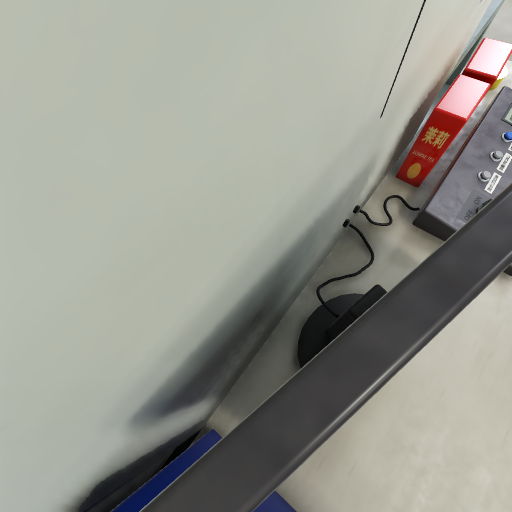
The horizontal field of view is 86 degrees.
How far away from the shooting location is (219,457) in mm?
124

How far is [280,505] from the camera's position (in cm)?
38.9

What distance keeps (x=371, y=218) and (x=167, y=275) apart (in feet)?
1.80

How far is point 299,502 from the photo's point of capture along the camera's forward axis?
41.7cm

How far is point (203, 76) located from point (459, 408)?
22.92 inches

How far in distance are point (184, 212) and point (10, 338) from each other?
2.66 inches

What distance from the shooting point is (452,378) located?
0.46 metres

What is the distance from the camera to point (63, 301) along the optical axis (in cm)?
8.7

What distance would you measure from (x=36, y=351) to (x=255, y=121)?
0.385 feet

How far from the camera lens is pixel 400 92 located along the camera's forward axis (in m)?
0.31

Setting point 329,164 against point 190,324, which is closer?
point 190,324

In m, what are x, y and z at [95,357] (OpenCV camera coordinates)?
(-0.069, 0.044, 0.118)

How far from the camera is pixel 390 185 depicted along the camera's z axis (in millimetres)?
612

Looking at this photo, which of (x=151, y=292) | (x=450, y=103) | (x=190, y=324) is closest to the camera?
(x=151, y=292)

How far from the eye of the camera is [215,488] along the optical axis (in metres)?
0.12

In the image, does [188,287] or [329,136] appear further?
[329,136]

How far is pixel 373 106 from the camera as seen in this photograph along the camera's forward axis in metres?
0.25

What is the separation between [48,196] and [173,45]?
4.9 centimetres

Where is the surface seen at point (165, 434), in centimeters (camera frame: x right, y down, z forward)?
(-10.3, 20.3, 31.0)

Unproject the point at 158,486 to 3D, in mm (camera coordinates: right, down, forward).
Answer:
(-89, 210, 248)

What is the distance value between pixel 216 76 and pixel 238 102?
0.053 ft

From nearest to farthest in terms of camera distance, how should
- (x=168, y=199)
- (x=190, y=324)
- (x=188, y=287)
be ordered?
(x=168, y=199)
(x=188, y=287)
(x=190, y=324)
